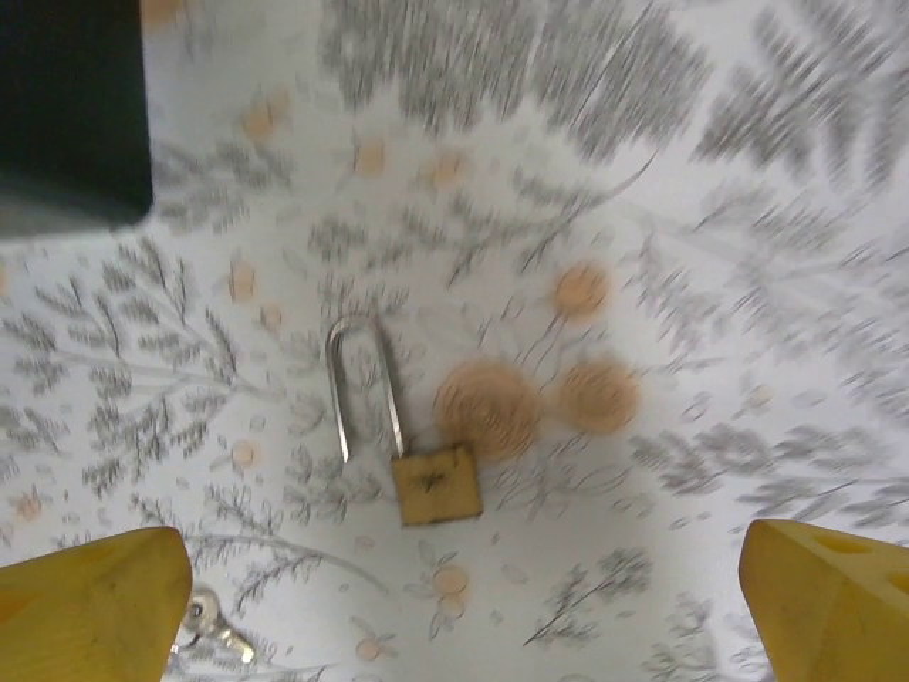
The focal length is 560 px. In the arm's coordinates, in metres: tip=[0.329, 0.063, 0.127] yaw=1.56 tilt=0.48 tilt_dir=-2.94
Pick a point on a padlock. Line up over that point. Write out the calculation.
Padlock: at (436, 482)
Spot straight below the gripper: (495, 446)
Error right in the picture ≈ -0.021 m
Error up in the picture ≈ -0.011 m
Picture right, in the arm's axes = (cos(yaw), sin(yaw)) = (cos(1.56), sin(1.56)) = (0.011, 1.000)
Picture up, in the arm's axes = (-sin(yaw), cos(yaw)) = (-1.000, 0.011)
Move = error right × picture right + error up × picture up = -0.021 × (0.011, 1.000) + (-0.011) × (-1.000, 0.011) = (0.011, -0.021) m
New position = tip + move = (0.329, 0.063) + (0.011, -0.021) = (0.340, 0.042) m
Length of the move = √(0.011² + (-0.021)²) = 0.024 m
Lined up before the move (within 0.02 m)? 0.024 ≥ 0.02, so no
